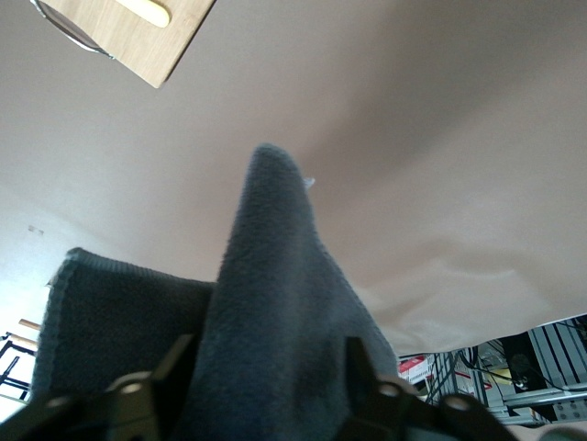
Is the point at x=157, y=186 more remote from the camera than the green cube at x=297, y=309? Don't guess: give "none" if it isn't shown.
none

So how far is the point at x=572, y=279 from the point at x=490, y=83?
45.7 centimeters

